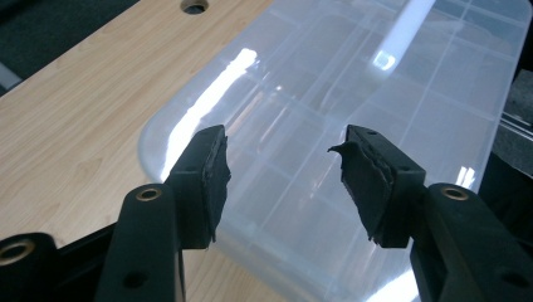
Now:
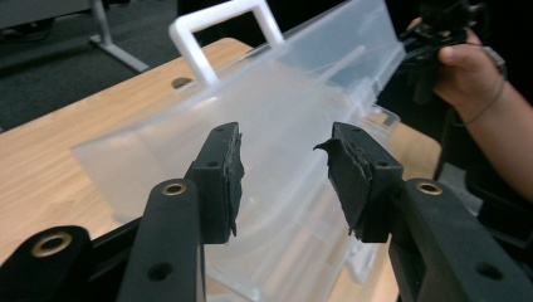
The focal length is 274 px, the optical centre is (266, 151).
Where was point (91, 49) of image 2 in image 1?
out of view
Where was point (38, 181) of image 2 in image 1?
[61, 140]
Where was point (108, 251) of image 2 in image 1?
on the gripper
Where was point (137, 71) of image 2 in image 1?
out of view
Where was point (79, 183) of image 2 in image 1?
[103, 137]
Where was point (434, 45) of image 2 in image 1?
out of view
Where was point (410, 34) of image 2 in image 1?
out of view
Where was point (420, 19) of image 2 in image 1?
out of view
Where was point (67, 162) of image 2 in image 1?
[85, 116]
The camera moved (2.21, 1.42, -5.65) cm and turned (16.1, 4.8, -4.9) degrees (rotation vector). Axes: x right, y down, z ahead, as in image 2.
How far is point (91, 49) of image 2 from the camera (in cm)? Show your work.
Same point in image 1: out of view, so can't triangulate
Depth: about 171.6 cm
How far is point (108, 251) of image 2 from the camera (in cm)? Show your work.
Same point in image 1: it moves with the camera, so can't triangulate
Depth: about 6.6 cm
